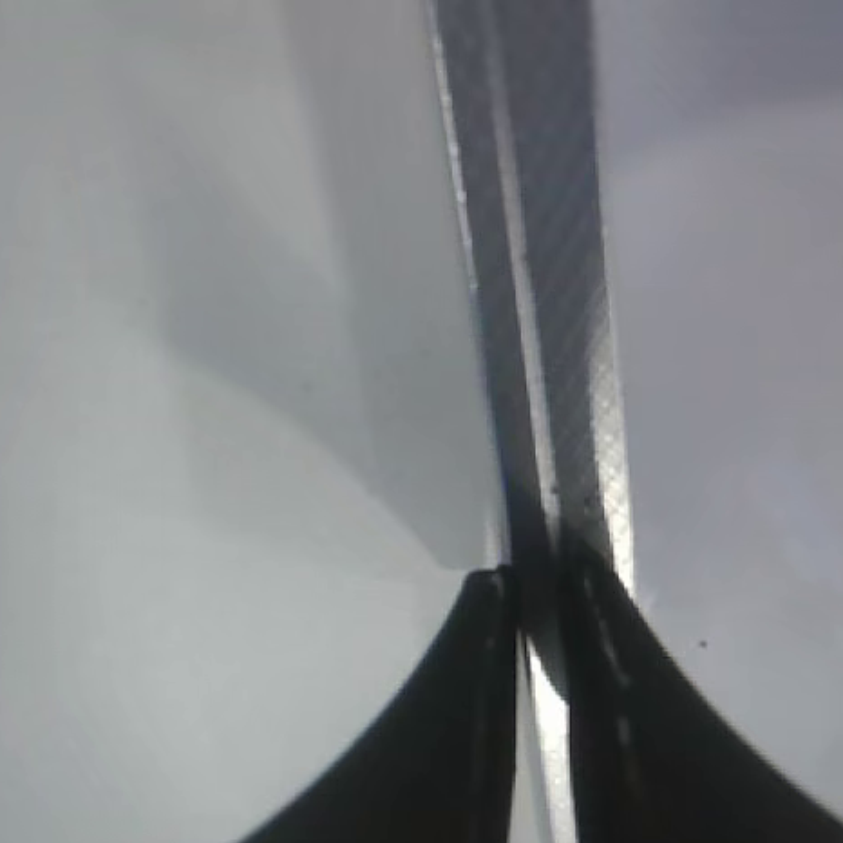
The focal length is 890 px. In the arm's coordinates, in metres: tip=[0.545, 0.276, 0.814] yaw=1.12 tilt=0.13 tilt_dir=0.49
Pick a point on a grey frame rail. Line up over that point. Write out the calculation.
Grey frame rail: pixel (545, 274)
Spot straight below the gripper: (530, 573)
Error right in the image ~ 0.002 m
Error up in the image ~ 0.047 m
Image right, in the arm's axes = (cos(yaw), sin(yaw)) = (cos(1.12), sin(1.12)) = (0.436, 0.900)
Image up, in the arm's axes = (-sin(yaw), cos(yaw)) = (-0.900, 0.436)
Move = error right * image right + error up * image up = 0.002 * (0.436, 0.900) + 0.047 * (-0.900, 0.436) = (-0.041, 0.022) m
New position = tip + move = (0.545, 0.276) + (-0.041, 0.022) = (0.504, 0.298) m
Distance to move = sqrt((-0.041)**2 + 0.022**2) = 0.047 m
Already lined up (within 0.02 m)? 0.047 >= 0.02, so no
